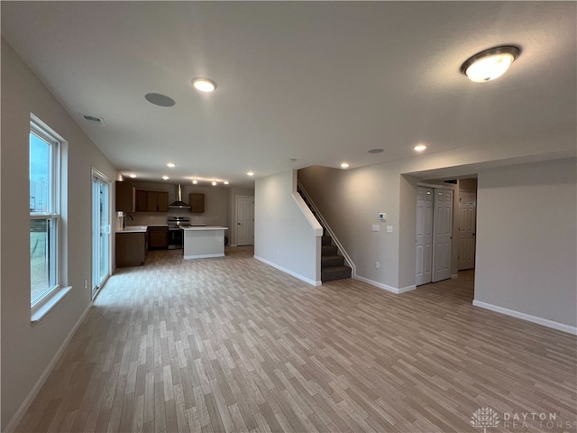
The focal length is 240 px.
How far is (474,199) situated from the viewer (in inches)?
239

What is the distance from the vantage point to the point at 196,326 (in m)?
2.91

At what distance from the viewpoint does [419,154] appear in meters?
3.80

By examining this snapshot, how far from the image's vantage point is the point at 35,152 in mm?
2092

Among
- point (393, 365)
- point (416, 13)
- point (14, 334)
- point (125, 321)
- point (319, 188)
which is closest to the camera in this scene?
point (416, 13)

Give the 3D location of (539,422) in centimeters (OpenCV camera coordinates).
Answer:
(173, 142, 163)

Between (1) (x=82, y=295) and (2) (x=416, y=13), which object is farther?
(1) (x=82, y=295)

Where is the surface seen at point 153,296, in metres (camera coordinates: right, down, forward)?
(-2.24, 1.33, 3.92)

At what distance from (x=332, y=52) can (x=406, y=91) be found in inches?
31.3

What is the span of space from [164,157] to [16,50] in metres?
2.97

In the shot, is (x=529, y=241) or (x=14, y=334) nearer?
(x=14, y=334)

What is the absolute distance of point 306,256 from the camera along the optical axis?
198 inches

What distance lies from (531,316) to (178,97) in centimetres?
495

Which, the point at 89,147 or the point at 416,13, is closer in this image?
the point at 416,13

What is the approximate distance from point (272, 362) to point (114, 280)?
422 cm

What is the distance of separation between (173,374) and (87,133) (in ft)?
10.3

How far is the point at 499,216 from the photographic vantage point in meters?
3.48

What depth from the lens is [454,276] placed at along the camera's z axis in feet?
17.7

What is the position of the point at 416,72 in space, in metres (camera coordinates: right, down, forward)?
(0.87, -0.98, 1.61)

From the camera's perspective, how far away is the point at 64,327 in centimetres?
241

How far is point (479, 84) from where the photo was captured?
1.74m

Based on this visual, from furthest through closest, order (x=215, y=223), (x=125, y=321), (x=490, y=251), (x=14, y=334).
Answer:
(x=215, y=223) > (x=490, y=251) > (x=125, y=321) > (x=14, y=334)

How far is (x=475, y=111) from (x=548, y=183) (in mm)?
1896
